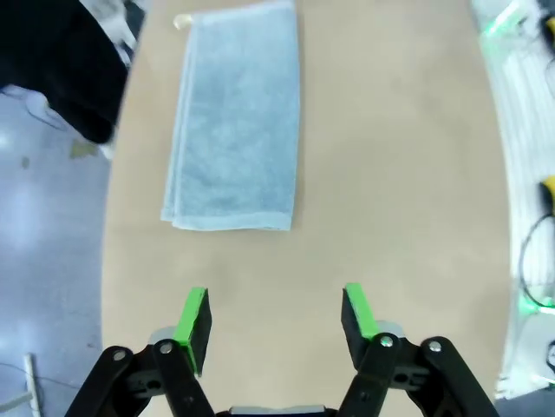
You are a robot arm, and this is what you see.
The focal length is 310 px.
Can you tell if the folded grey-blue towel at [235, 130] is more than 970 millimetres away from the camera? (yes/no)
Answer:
no
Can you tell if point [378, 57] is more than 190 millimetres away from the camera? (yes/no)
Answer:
yes
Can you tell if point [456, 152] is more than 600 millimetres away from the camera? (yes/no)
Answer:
no
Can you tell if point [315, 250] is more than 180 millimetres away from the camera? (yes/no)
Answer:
yes
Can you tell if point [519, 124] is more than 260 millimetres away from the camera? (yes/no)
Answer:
yes
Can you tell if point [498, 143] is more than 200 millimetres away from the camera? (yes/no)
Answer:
yes
